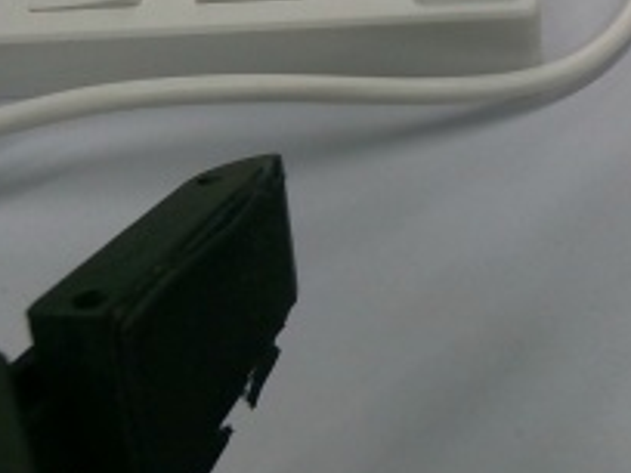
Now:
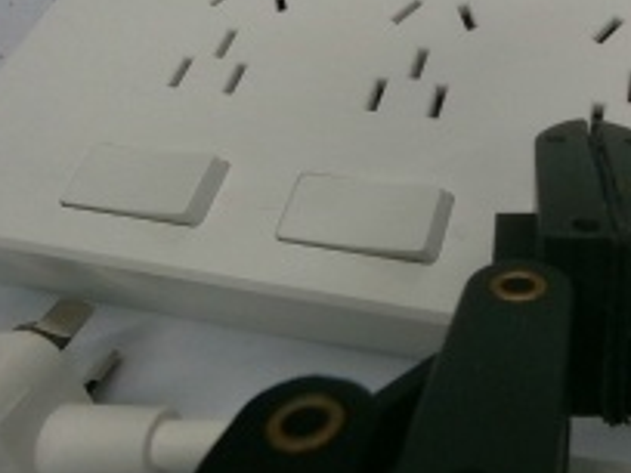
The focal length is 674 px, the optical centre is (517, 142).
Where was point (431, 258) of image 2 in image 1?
[136, 1]
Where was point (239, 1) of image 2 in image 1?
out of view
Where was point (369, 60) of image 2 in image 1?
out of view
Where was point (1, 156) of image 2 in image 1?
out of view
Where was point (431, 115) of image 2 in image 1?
out of view
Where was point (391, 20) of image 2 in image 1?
out of view
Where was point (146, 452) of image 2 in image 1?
out of view
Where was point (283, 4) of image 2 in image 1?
out of view
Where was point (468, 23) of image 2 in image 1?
out of view
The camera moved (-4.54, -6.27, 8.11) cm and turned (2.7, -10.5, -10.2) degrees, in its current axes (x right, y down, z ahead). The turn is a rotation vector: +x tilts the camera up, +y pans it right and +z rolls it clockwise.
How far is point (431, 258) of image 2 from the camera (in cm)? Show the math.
Match in image 1: (136, 1)
Lens distortion: small
With the camera's turn undone = (136, 1) rotated by (-2.7, 10.5, 10.2) degrees = (312, -6)
Parallax in y = -6 - 258 = -264 px
Pixels from centre = -6 - 142 = -148 px
Depth = (focal length × move down - pixels from centre × move ahead) / parallax = (674 × (-6.27) - (-148) × 8.11) / (-264) = (-4225.98 - (-1200.28)) / (-264) = -3025.7 / (-264) = 11.5 cm
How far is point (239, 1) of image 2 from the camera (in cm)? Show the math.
Match in image 1: out of view, so can't triangulate
Depth ≈ 15.3 cm
